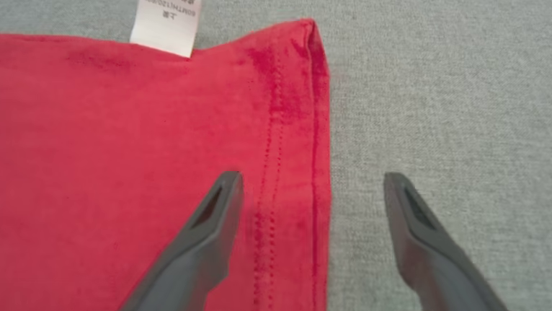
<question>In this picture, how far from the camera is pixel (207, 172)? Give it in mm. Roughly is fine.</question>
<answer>129 mm</answer>
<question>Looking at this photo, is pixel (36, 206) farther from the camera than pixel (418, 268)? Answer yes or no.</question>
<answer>yes</answer>
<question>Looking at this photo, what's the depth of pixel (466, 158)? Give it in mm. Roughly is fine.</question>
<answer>132 mm</answer>
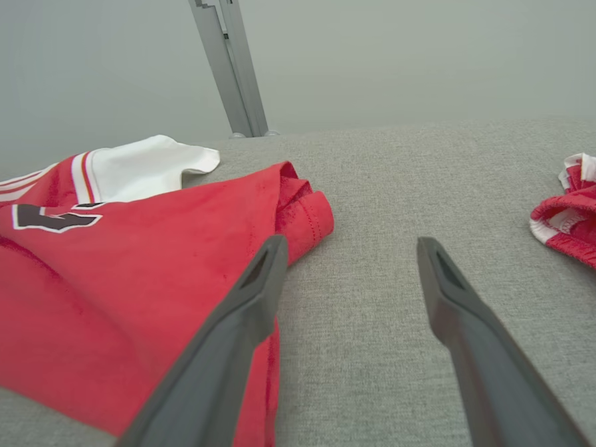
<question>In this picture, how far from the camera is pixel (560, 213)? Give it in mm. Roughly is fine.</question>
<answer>197 mm</answer>
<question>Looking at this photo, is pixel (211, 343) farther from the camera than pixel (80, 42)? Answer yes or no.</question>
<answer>no</answer>
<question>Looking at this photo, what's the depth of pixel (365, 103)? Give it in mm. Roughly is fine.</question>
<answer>626 mm</answer>
